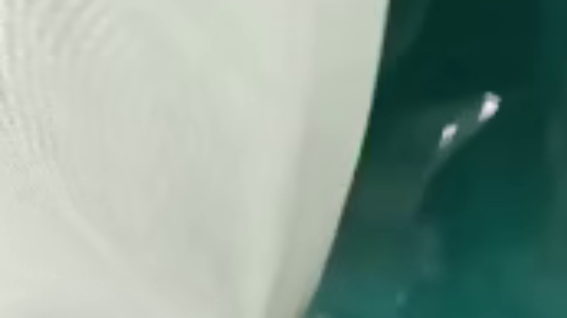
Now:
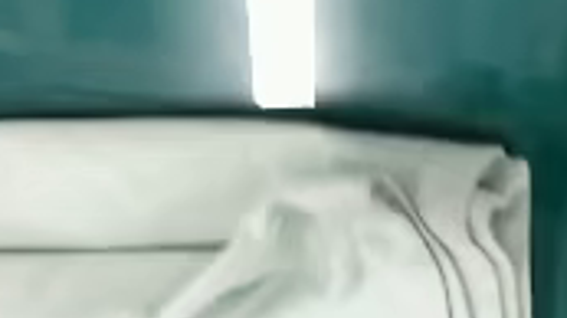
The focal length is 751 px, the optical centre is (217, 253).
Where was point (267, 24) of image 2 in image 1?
out of view
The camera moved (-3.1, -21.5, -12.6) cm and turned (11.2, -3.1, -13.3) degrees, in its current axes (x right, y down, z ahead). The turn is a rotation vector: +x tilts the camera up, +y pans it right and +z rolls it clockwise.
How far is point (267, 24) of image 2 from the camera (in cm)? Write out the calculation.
Same point in image 1: out of view, so can't triangulate
Depth ≈ 23.5 cm
